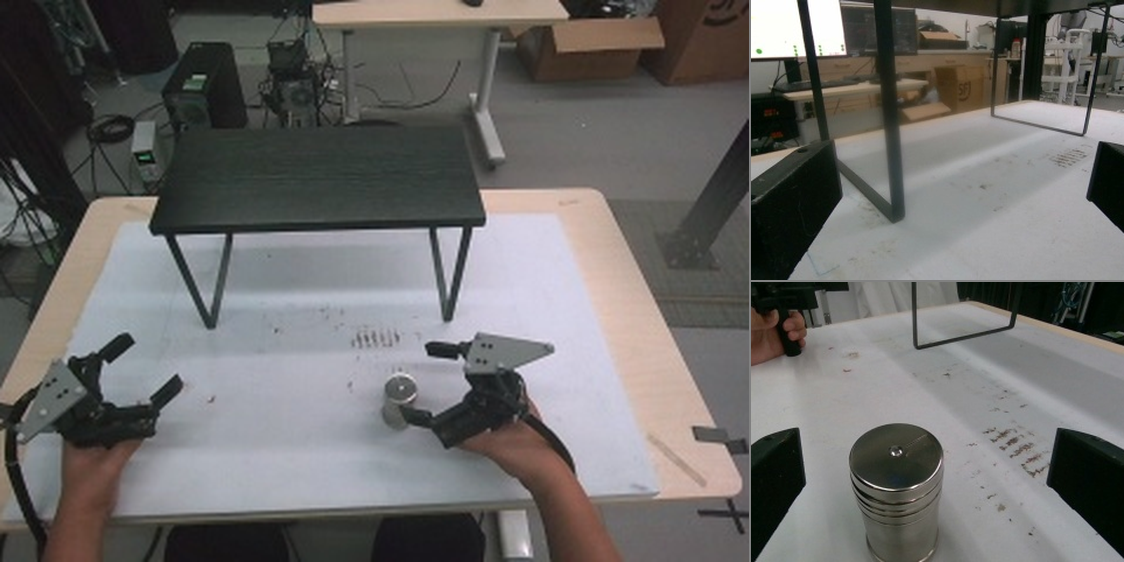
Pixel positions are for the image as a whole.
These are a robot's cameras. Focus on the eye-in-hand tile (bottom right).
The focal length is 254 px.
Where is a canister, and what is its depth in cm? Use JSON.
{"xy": [896, 491], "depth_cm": 9.4}
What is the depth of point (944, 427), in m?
0.244
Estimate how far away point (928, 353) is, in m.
0.389
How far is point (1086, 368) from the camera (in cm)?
32.6
